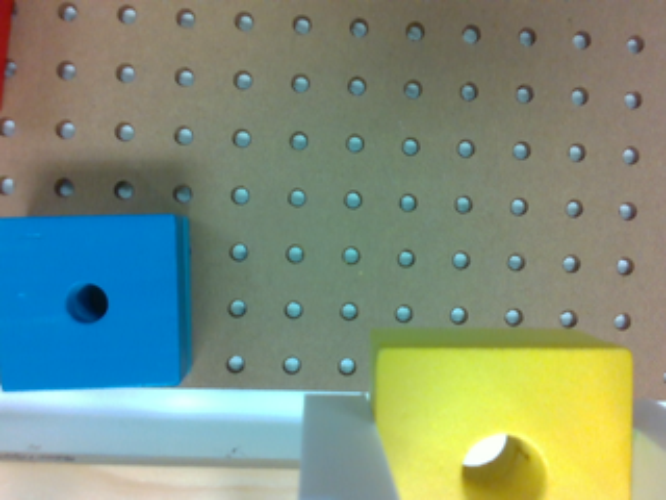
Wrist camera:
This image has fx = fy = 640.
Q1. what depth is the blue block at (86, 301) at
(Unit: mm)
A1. 264

